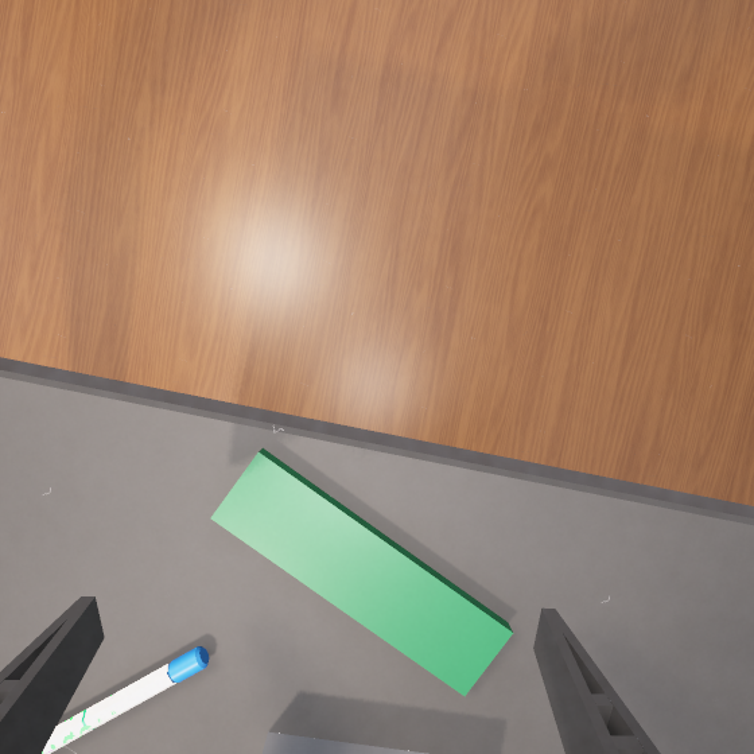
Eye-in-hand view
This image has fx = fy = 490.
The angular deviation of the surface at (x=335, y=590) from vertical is 90 degrees.
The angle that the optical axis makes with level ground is 87 degrees.
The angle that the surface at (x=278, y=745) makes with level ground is 90 degrees.
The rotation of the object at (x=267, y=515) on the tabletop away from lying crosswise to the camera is 36 degrees.
